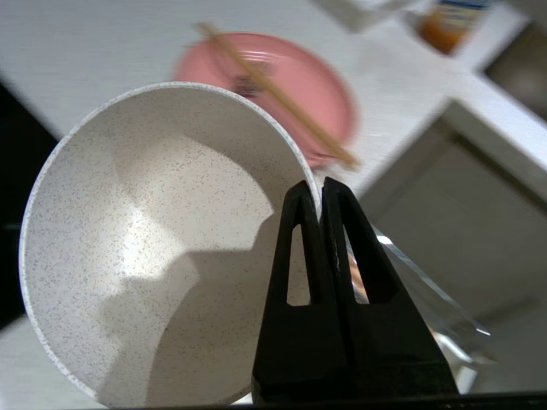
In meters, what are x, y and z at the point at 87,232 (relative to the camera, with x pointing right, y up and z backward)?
(-0.083, -0.013, -0.168)

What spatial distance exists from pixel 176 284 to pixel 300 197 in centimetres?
8.6

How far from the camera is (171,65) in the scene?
417 mm

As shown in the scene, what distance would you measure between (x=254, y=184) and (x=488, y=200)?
23.45 inches

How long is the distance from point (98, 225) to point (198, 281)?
0.170 feet

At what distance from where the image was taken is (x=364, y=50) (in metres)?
0.540

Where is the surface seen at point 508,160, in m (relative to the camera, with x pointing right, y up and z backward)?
(0.363, 0.069, -0.553)

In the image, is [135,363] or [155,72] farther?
[155,72]

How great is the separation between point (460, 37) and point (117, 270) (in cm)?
61.0

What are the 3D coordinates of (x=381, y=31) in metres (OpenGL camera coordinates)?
(0.171, 0.276, -0.580)

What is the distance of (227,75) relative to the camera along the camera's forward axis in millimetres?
418

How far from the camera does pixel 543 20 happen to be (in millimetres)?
810

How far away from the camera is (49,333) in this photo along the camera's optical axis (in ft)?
0.455

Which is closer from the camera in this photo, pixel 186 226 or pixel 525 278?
pixel 186 226

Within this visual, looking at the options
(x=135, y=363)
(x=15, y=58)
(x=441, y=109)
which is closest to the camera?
(x=135, y=363)

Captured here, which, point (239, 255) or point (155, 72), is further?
point (155, 72)

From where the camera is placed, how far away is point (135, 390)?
135 mm

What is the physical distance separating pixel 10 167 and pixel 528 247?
2.430ft

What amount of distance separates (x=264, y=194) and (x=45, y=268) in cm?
9.4

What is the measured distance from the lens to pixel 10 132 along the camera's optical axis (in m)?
0.316

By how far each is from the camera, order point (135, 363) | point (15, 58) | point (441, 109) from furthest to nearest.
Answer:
point (441, 109) > point (15, 58) > point (135, 363)

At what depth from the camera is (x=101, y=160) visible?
0.166 metres

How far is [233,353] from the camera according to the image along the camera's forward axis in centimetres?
14.8
